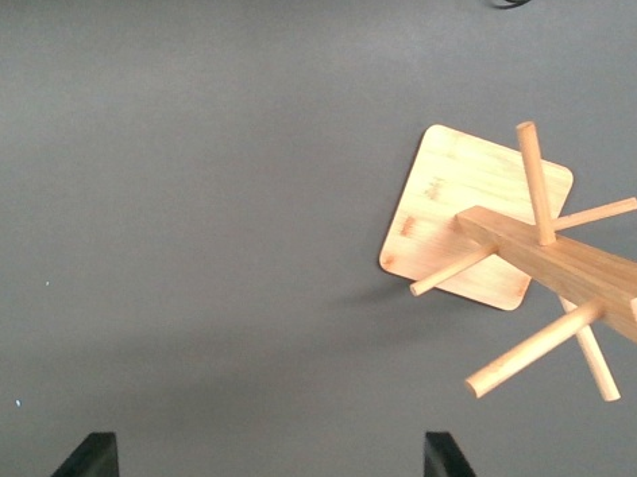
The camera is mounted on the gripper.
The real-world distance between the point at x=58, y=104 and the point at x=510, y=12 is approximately 47.8 cm.
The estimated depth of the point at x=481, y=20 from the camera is 53.9 cm.
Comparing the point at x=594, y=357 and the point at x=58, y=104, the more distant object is the point at x=58, y=104.
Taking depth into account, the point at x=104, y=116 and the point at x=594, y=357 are 50.8 cm apart.
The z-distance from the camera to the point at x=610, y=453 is 60.4 cm.
